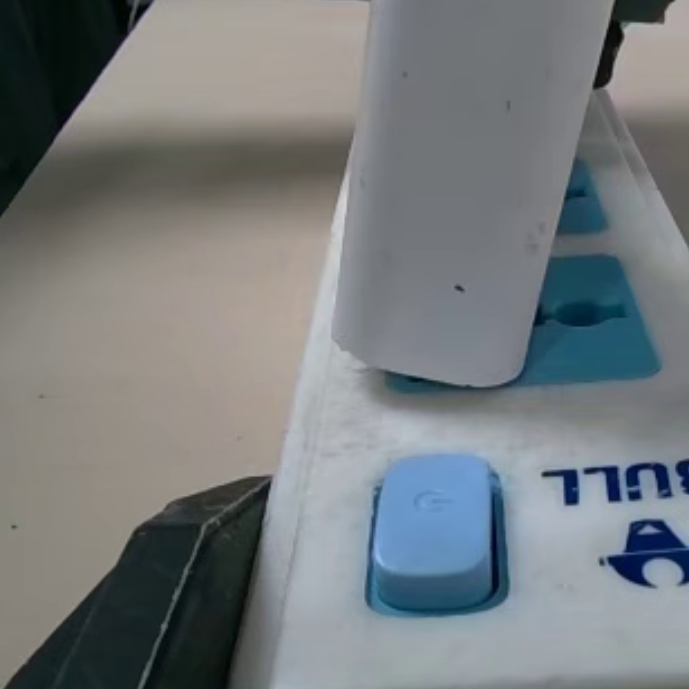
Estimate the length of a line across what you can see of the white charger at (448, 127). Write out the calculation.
Actual span ≈ 2.0 cm
Opposite edges: (360, 113), (576, 149)
Span in the image = sqrt((576 - 360)^2 + (149 - 113)^2) = 219 px
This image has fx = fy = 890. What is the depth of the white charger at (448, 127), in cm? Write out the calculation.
Distance from the camera = focal length * actual span / span in the image = 890 * 2.0 / 219 = 8.1 cm
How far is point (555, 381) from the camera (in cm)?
9.6
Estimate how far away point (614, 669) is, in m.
0.07
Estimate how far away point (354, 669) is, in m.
0.07
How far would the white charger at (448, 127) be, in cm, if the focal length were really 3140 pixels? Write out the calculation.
Distance from the camera = focal length * actual span / span in the image = 3140 * 2.0 / 219 = 28.7 cm
